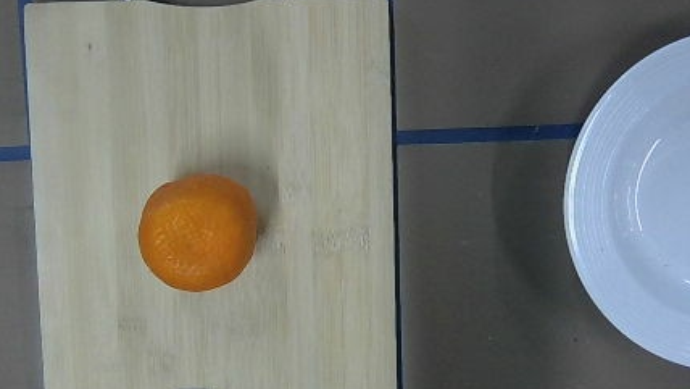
Operator: Could a parallel gripper set to 0.13 m close around the orange? (yes/no)
Robot: Yes.
Operator: Estimate depth: the orange.
Robot: Approximately 0.449 m.
